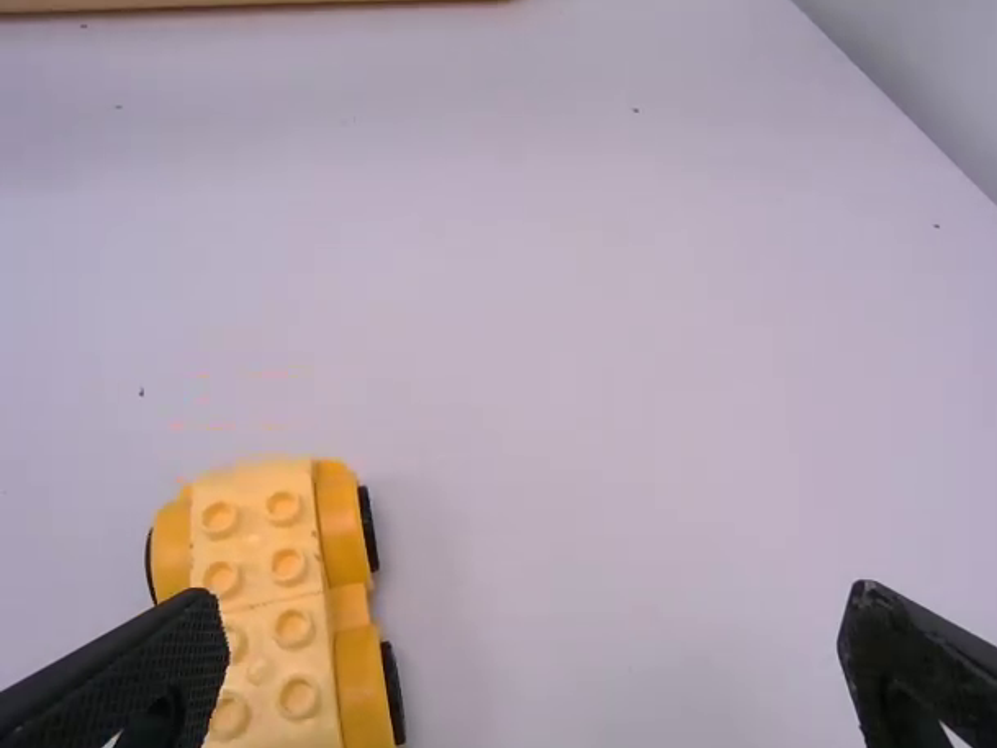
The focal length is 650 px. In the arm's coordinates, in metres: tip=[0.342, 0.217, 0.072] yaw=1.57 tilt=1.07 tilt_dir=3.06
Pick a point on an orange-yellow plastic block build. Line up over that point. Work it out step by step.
Orange-yellow plastic block build: at (267, 534)
Spot straight below the gripper: (478, 724)
Gap right in the picture ≈ -0.060 m
Gap up in the picture ≈ 0.039 m
Picture right, in the arm's axes = (cos(yaw), sin(yaw)) = (cos(1.57), sin(1.57)) = (0.001, 1.000)
Picture up, in the arm's axes = (-sin(yaw), cos(yaw)) = (-1.000, 0.001)
Move = gap right * picture right + gap up * picture up = -0.060 * (0.001, 1.000) + 0.039 * (-1.000, 0.001) = (-0.039, -0.060) m
Goal = tip + move = (0.342, 0.217) + (-0.039, -0.060) = (0.303, 0.157) m
Distance to move = sqrt((-0.039)^2 + (-0.060)^2) = 0.072 m
Lined up before the move (within 0.02 m)? 0.072 >= 0.02, so no
